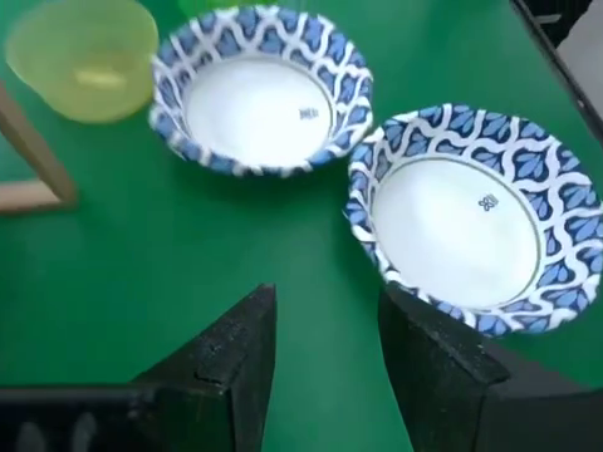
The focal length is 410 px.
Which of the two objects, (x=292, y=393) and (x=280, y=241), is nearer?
(x=292, y=393)

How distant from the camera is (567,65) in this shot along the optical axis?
41.6cm

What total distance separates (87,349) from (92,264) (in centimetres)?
6.0

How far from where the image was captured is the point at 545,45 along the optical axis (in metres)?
0.427

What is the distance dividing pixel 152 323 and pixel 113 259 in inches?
2.25

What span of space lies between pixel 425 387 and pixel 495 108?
0.369m

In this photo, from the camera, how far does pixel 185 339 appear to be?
0.267m

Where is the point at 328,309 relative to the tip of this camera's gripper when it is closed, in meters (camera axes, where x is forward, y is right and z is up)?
(0.174, 0.011, -0.038)

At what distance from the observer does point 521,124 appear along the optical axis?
12.39 inches

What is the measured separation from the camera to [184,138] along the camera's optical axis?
11.26 inches

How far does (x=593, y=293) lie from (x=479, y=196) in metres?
0.109

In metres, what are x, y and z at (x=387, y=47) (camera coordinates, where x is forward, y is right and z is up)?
(0.408, 0.085, 0.178)

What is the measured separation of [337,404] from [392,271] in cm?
9.2

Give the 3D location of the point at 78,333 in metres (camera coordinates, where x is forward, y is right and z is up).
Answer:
(0.263, -0.148, -0.071)

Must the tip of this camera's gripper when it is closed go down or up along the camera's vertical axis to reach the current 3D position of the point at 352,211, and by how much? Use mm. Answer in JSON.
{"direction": "up", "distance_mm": 30}

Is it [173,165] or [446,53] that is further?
[446,53]

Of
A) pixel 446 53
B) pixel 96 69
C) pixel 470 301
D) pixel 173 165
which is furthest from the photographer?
pixel 446 53

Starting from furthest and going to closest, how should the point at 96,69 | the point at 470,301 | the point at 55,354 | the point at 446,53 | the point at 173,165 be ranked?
the point at 446,53, the point at 96,69, the point at 173,165, the point at 470,301, the point at 55,354

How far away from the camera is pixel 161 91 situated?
1.016 ft

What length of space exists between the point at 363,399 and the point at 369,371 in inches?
0.73

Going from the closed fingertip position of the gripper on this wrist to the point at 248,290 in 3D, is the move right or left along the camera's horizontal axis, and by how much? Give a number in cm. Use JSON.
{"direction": "left", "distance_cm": 4.5}

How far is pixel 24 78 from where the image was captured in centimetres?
30.9

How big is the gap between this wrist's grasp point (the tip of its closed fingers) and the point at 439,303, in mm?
157

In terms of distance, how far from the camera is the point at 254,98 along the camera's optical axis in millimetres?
363

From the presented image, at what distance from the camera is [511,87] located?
396 millimetres

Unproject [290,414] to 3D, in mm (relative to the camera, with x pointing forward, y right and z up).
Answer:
(252, -7, -118)

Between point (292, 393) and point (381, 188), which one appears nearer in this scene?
point (292, 393)
